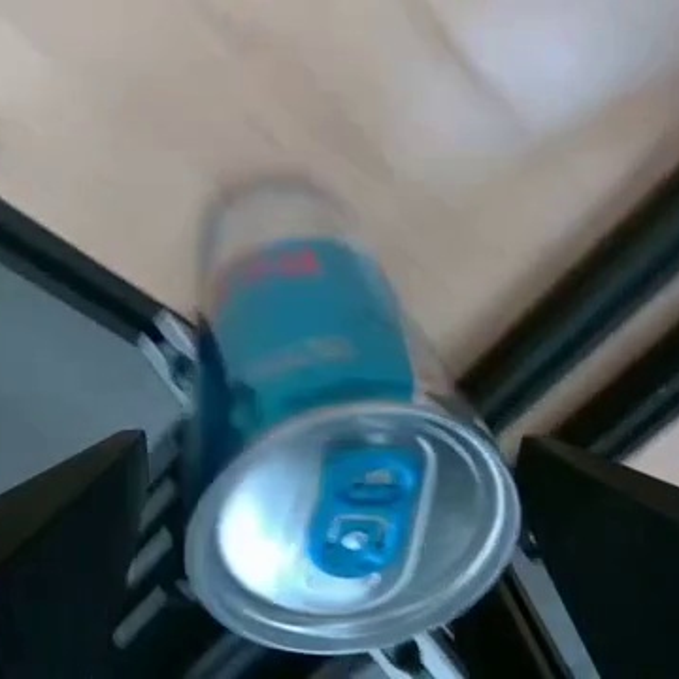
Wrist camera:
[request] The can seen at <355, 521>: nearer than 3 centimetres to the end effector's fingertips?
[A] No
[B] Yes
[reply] B
